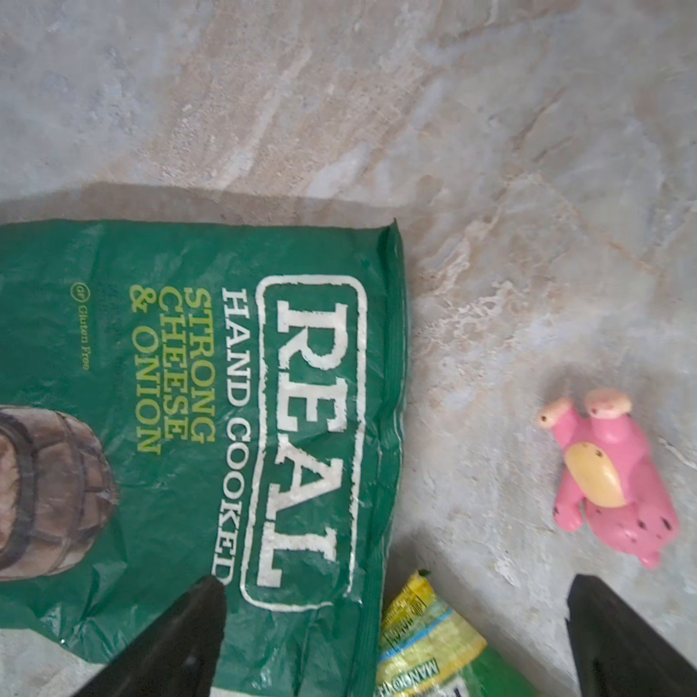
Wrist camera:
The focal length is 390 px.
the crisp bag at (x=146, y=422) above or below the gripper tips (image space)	above
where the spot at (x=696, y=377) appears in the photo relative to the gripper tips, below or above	above
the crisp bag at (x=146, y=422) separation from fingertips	15.6 cm
